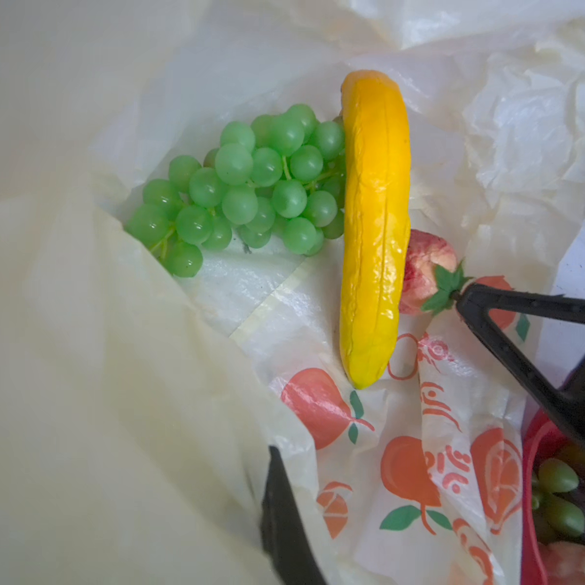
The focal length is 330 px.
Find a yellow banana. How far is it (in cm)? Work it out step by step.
Position in the image: (374, 228)
Edges: (343, 229), (410, 229)
Apparent size = 410 - 343 = 67 px
Physical size ≈ 3.4 cm
Depth = focal length × physical size / apparent size = 330 × 3.4 / 67 = 16.7 cm
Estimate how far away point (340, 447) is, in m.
0.19
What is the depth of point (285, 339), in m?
0.20
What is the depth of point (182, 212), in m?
0.16
